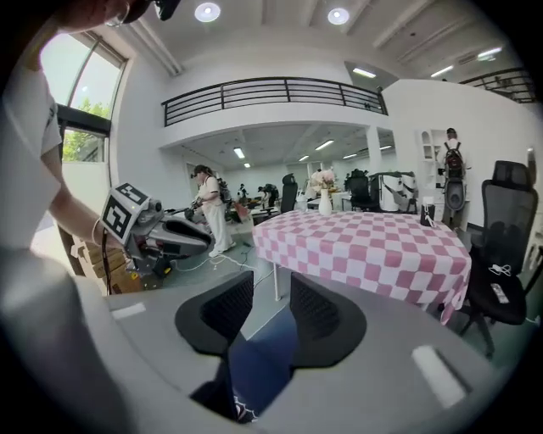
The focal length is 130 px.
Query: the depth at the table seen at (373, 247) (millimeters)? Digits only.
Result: 432
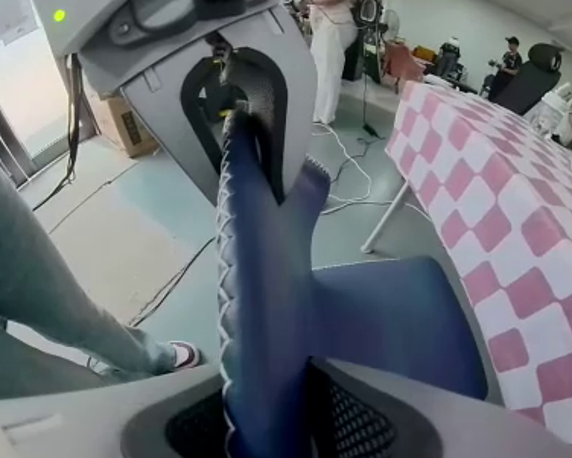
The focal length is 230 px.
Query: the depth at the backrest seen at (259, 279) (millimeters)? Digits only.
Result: 95
